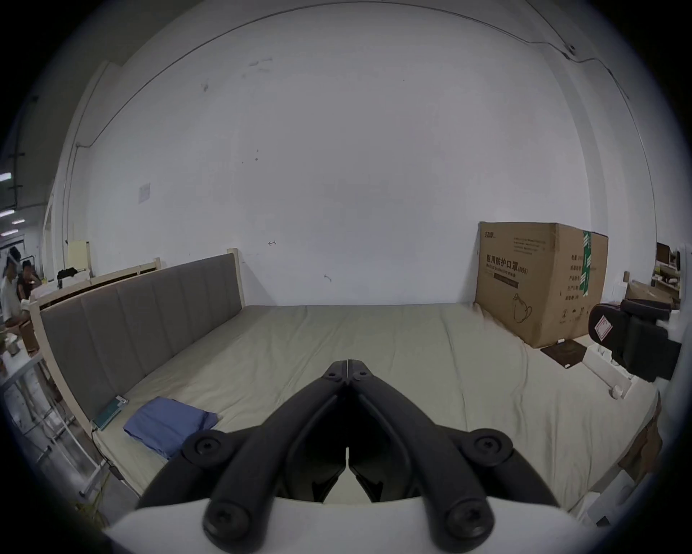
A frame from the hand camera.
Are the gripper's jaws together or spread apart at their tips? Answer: The tips of the gripper's jaws are together.
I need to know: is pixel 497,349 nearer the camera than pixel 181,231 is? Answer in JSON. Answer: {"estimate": true}
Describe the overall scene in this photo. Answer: A black gripper reaches over a bed with a greenish-grey sheet and a grey padded headboard on the left. Some cloth lies near the headboard, and a large brown carton stands on the right side. Behind the bed is a plain white wall, with people and a work area visible at the far left.
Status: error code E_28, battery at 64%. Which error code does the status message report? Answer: The status message reports error code E_28.
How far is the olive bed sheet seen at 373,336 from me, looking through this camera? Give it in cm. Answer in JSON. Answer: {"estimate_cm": 82.4}
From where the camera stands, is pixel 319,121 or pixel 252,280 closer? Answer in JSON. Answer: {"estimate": "pixel 319,121"}
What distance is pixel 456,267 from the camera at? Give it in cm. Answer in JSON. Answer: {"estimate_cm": 112.5}
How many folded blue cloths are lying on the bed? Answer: There is one folded blue cloth on the bed.
